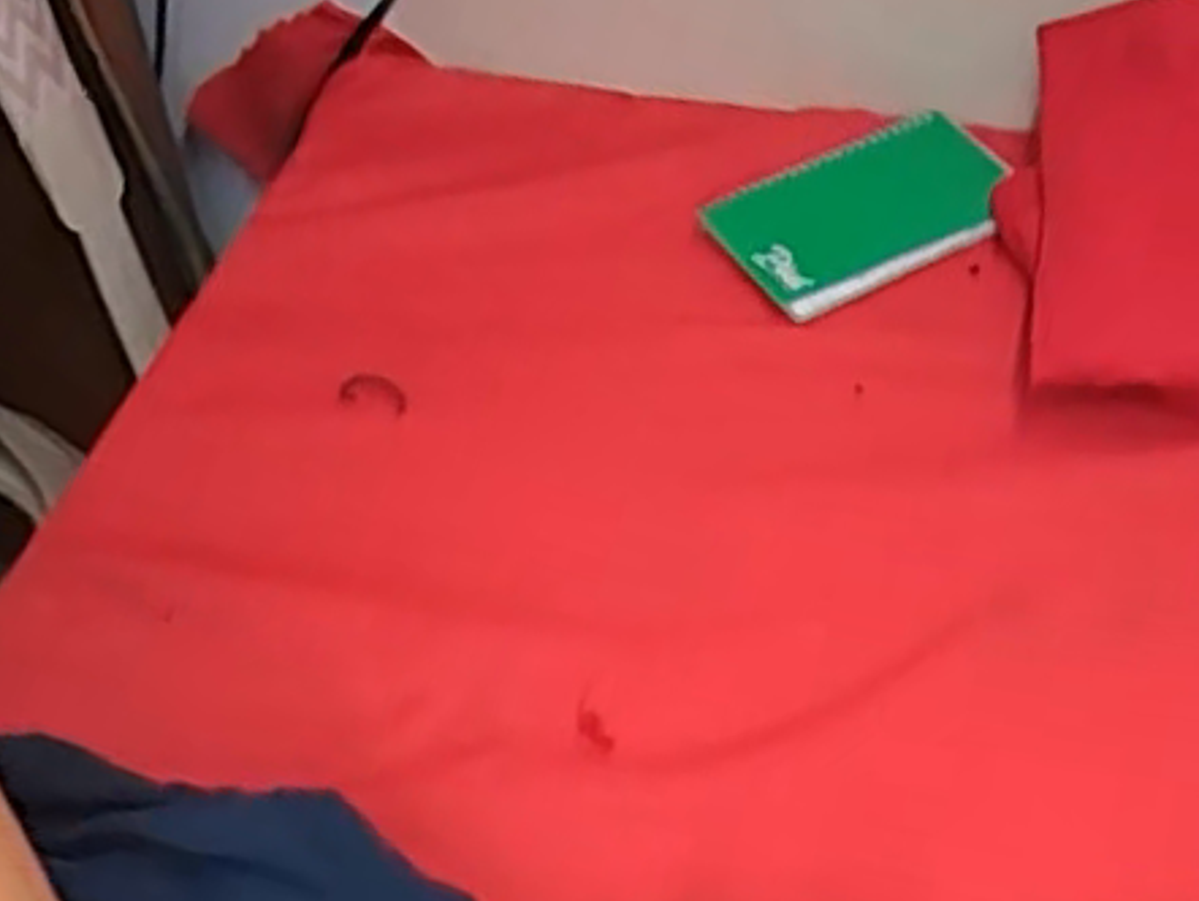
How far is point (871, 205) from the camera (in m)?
0.69
